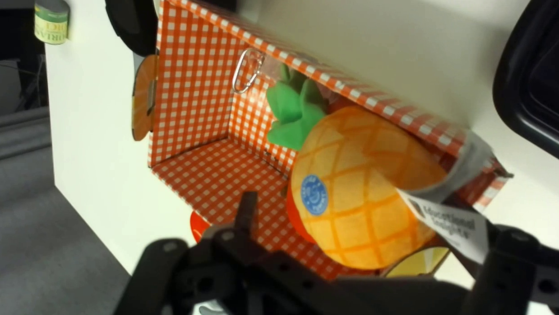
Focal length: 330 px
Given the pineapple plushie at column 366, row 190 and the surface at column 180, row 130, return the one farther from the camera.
surface at column 180, row 130

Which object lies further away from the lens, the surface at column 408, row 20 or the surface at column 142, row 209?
surface at column 142, row 209

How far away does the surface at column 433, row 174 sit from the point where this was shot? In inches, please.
6.3

